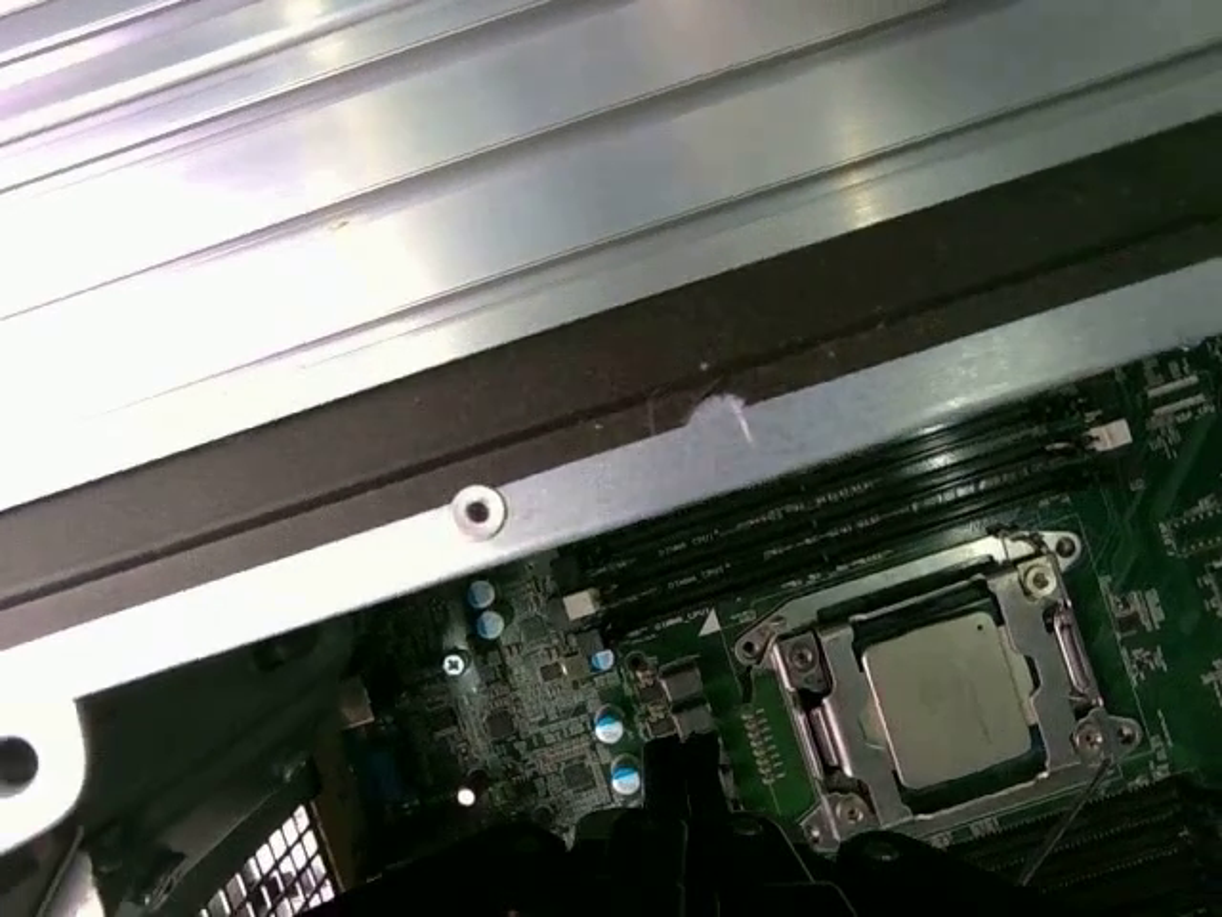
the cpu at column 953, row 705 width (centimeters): 3.8
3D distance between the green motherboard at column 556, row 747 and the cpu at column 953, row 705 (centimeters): 11.1
